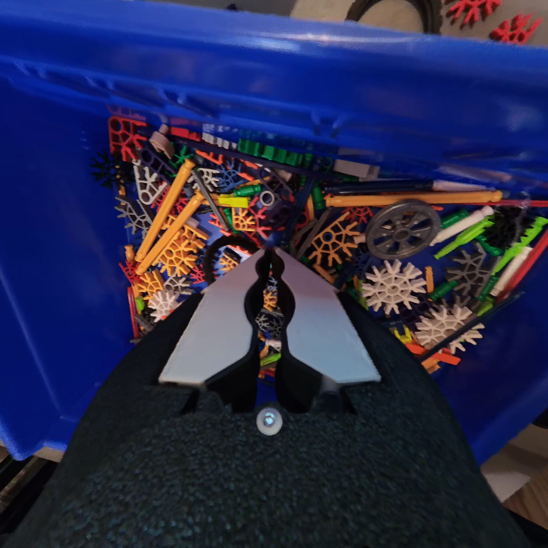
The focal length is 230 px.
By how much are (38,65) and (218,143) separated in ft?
0.237

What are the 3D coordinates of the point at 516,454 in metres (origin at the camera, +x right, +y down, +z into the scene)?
(0.222, 0.165, 0.210)

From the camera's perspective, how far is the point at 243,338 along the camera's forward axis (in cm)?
7.6

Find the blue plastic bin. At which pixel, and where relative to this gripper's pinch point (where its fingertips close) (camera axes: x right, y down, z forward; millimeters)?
[53, 237], offset (-124, -5, -23)

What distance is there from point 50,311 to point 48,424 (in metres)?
0.082

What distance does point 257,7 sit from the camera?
113mm

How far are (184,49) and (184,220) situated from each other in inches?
4.56

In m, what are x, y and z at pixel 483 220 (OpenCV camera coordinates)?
(0.116, -0.030, 0.127)

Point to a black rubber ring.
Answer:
[210, 257]

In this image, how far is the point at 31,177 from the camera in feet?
0.372

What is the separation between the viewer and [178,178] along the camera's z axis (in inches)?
5.47

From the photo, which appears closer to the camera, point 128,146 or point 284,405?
point 128,146

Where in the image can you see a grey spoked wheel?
(402, 230)

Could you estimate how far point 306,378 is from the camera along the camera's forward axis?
0.068 meters

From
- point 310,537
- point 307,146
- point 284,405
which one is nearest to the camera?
point 310,537

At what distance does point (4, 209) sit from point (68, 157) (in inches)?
1.59

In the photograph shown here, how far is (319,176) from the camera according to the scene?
4.93 inches

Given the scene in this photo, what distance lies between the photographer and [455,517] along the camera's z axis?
39 mm

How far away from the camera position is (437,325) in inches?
6.01

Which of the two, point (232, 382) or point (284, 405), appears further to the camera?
point (284, 405)
